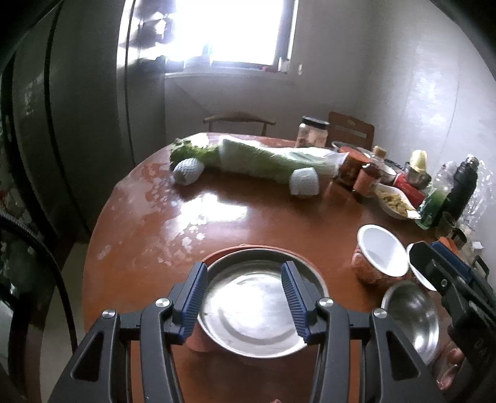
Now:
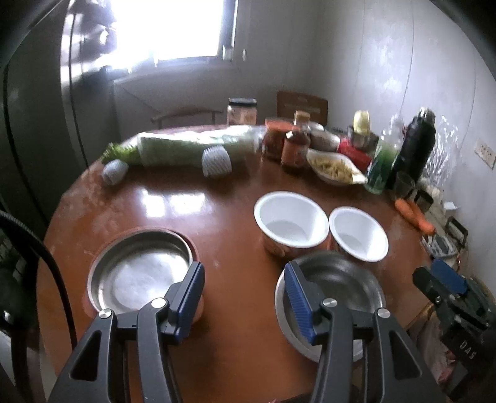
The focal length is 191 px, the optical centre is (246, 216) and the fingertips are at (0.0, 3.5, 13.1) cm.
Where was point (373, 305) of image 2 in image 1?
[432, 328]
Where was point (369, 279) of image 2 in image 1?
[431, 308]
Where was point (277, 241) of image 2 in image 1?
[379, 270]
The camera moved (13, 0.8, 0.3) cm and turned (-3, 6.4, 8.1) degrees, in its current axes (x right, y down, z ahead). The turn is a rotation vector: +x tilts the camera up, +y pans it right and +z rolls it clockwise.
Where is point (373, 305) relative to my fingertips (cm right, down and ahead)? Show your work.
Match in image 1: (432, 328)
Lens distortion: too large to triangulate
Depth by eye ≈ 18.7 cm
Right of the camera ≈ 16.4 cm
Down from the camera ≈ 11.5 cm
Offset = (right, down, depth) - fingertips = (16.4, 11.5, 18.7) - (0.0, 3.5, 13.1) = (16.4, 8.0, 5.6) cm
If I closed now, would that point be between the fingertips? no
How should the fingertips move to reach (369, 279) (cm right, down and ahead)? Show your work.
Match in image 1: (431, 308)
Lens distortion: too large to triangulate
Depth by eye ≈ 20.5 cm
Right of the camera ≈ 16.3 cm
Down from the camera ≈ 8.3 cm
Offset = (right, down, depth) - fingertips = (16.3, 8.3, 20.5) - (0.0, 3.5, 13.1) = (16.3, 4.8, 7.4) cm
If I closed now, would that point be between the fingertips? no
